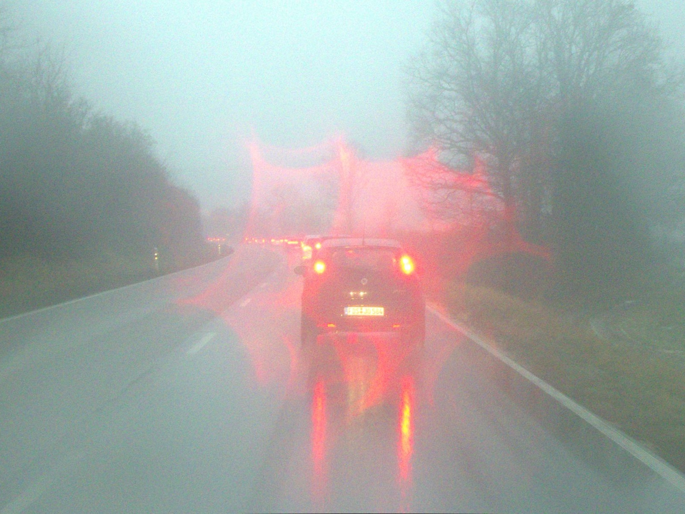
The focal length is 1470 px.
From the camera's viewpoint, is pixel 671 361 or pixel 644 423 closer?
pixel 644 423

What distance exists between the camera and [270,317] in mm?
18480

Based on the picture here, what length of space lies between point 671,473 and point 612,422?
236 centimetres

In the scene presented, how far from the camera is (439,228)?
18451 mm

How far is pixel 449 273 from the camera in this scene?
18.5m

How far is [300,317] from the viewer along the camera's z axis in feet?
60.7

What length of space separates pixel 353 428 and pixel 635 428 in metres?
7.19

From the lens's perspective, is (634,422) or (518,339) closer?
(634,422)

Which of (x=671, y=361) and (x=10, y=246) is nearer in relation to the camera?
(x=671, y=361)

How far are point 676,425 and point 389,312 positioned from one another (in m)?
7.20

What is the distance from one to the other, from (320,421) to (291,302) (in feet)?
5.03

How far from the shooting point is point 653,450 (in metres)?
10.5

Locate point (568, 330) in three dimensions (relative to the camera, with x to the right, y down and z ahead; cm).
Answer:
(323, 105, 2091)

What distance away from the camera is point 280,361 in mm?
18388

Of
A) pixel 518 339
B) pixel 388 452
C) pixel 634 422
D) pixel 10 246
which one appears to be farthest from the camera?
pixel 10 246

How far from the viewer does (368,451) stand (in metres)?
18.4

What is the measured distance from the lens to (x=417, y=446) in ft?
60.6

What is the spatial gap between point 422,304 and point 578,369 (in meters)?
3.01

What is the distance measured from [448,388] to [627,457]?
832 cm

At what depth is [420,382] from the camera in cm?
1842

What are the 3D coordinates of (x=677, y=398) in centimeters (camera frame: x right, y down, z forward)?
(297, 125, 1298)

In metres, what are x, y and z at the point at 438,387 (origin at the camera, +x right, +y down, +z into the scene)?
(1.21, 1.64, 18.52)

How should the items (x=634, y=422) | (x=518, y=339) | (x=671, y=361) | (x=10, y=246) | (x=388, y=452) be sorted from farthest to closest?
1. (x=10, y=246)
2. (x=518, y=339)
3. (x=388, y=452)
4. (x=671, y=361)
5. (x=634, y=422)
